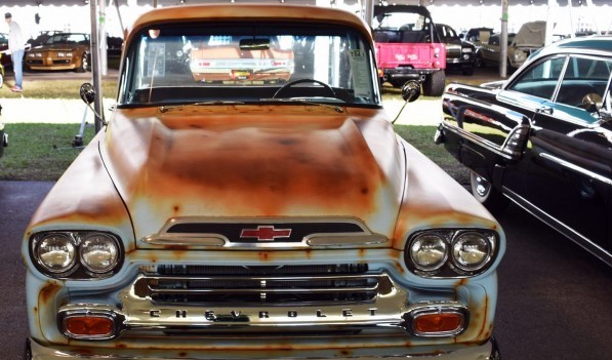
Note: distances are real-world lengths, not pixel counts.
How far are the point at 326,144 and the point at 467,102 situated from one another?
145 inches

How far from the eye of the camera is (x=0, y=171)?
847 centimetres

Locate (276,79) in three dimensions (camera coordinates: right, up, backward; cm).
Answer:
(-16, 52, -416)

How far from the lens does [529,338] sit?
4.26m

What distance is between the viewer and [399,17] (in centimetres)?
1837

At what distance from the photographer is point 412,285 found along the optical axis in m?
2.87

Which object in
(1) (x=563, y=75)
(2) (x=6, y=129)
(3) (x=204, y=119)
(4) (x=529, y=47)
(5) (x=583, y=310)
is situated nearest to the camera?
(3) (x=204, y=119)

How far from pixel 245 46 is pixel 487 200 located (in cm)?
349

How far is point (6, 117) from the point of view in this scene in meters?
12.8

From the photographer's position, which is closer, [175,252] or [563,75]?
[175,252]

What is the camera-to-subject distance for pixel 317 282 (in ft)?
9.37

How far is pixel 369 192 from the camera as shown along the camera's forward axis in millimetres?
2996

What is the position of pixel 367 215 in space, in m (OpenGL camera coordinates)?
(0.22, -0.13, -2.89)

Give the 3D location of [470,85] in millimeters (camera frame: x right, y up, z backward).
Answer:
(1454, 836, -7145)

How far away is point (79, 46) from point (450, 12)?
29.2 meters

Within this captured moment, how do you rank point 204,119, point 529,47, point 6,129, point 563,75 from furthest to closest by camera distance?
point 529,47, point 6,129, point 563,75, point 204,119

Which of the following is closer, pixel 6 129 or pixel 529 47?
pixel 6 129

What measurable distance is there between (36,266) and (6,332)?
160 centimetres

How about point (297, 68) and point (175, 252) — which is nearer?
point (175, 252)

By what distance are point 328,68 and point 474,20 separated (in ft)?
152

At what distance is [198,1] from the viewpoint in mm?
39081

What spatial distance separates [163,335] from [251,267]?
39cm

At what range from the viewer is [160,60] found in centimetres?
413
